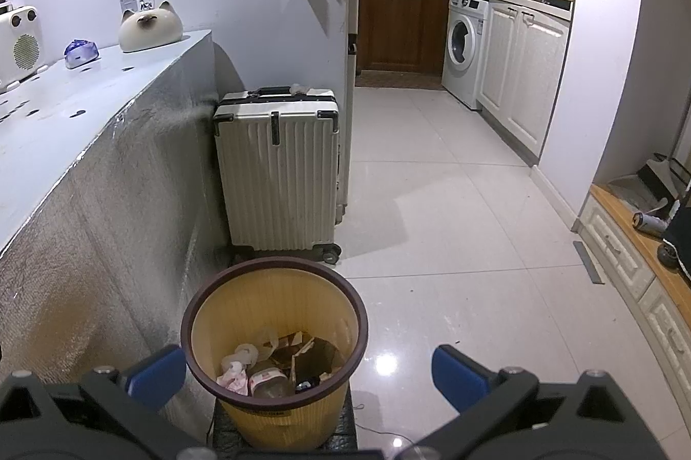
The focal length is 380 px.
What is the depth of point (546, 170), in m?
1.610
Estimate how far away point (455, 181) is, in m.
1.687
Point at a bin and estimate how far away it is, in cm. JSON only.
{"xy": [287, 294], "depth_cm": 60.7}
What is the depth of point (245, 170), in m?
1.054
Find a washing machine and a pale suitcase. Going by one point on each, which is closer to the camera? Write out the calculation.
Washing machine: pixel (466, 36), depth ≈ 218.6 cm
Pale suitcase: pixel (276, 139), depth ≈ 99.2 cm
Comparison: 99.2 < 218.6
Answer: pale suitcase
